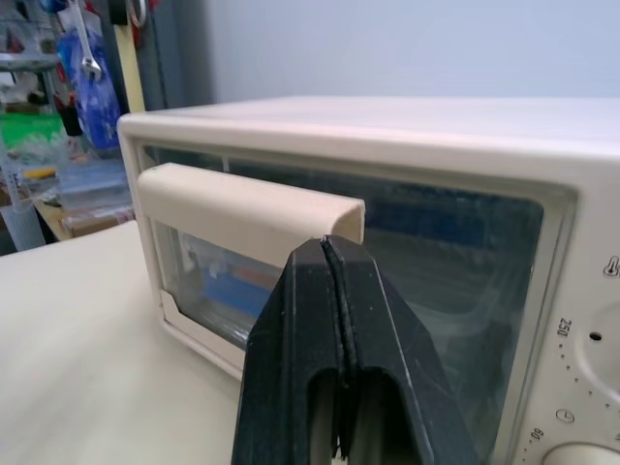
The z-distance from the camera to the surface at (x=321, y=203) is 16.3 cm.
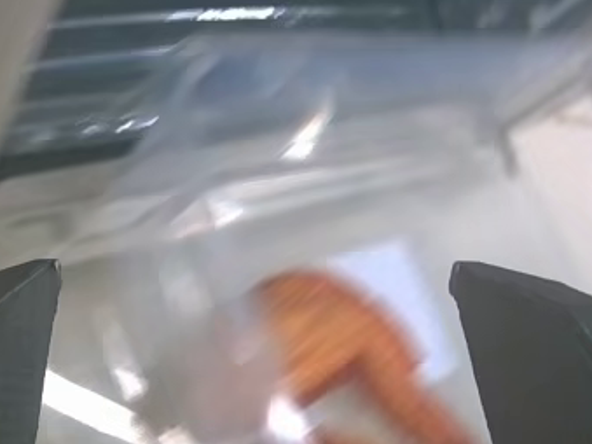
The z-distance from the camera to the surface at (x=337, y=422) is 21.6 cm.
